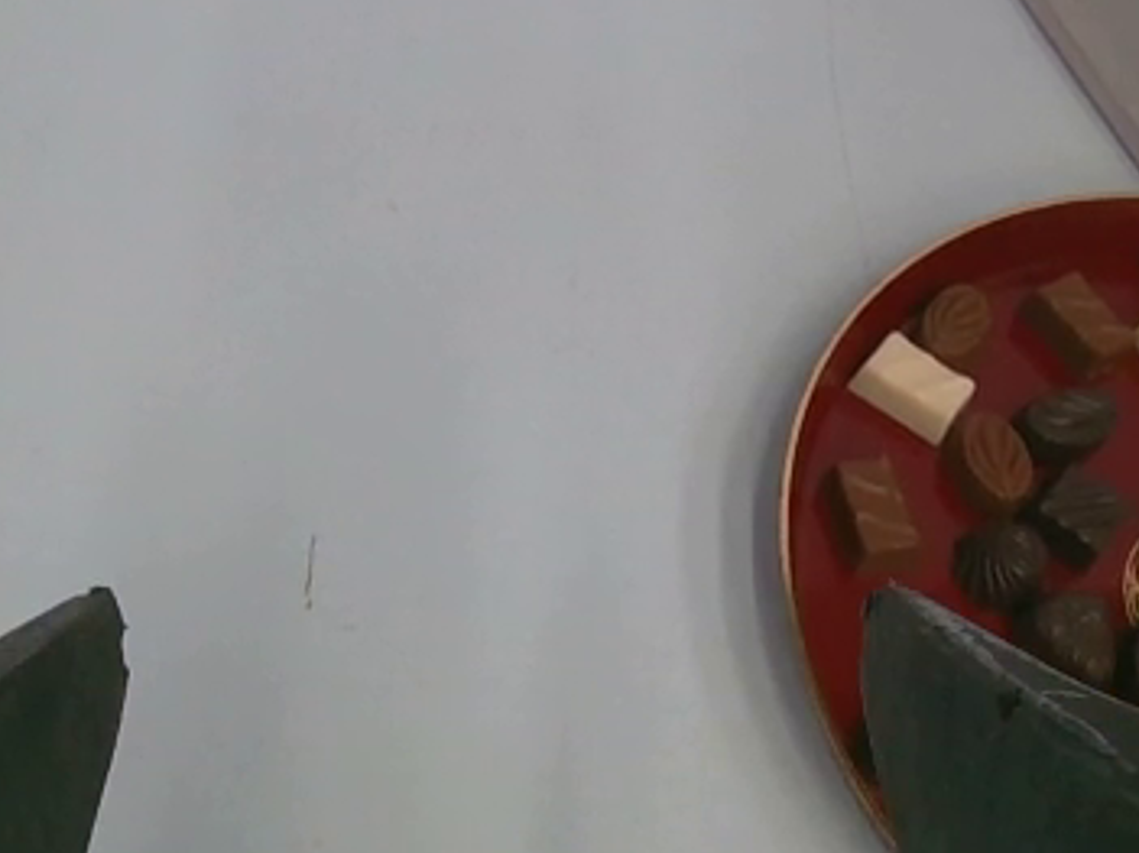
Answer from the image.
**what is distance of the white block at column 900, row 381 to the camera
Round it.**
Around 42 centimetres.

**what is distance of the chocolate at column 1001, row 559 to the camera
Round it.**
Around 39 centimetres.

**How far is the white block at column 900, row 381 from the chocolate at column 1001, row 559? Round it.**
My estimate is 7 centimetres.

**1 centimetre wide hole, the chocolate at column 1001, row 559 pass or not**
no

